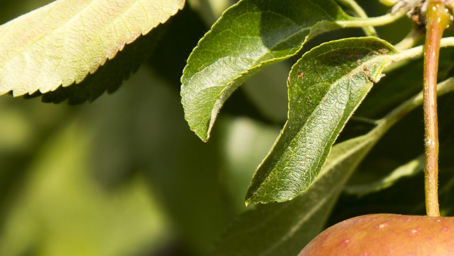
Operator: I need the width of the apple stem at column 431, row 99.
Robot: Approx. 0.3 cm.
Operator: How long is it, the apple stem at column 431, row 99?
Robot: Approx. 4.0 cm.
